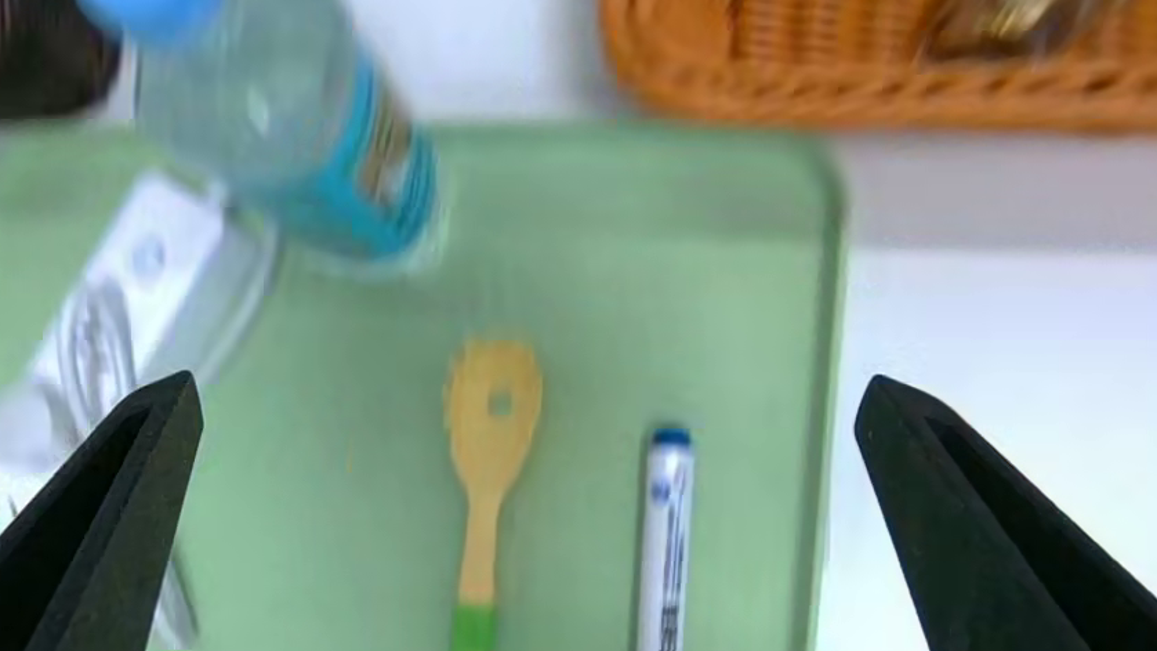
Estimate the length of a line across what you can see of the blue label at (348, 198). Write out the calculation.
Physical size: about 5.2 cm
Opposite edges: (313, 242), (410, 122)
Apparent size = sqrt((410 - 313)^2 + (242 - 122)^2) = 154 px
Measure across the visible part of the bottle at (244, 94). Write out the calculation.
Physical size: about 6.2 cm
Opposite edges: (164, 144), (352, 29)
Apparent size = sqrt((352 - 164)^2 + (144 - 29)^2) = 220 px
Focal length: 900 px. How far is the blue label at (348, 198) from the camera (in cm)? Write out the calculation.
Distance from the camera = focal length * physical size / apparent size = 900 * 5.2 / 154 = 30.4 cm
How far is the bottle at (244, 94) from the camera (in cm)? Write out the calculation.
Distance from the camera = focal length * physical size / apparent size = 900 * 6.2 / 220 = 25.4 cm
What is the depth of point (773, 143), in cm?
33.0
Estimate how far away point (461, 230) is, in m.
0.360
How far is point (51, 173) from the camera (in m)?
0.416
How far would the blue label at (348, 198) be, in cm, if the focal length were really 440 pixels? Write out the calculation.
Distance from the camera = focal length * physical size / apparent size = 440 * 5.2 / 154 = 14.9 cm
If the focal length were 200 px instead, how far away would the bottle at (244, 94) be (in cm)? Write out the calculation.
Distance from the camera = focal length * physical size / apparent size = 200 * 6.2 / 220 = 5.6 cm
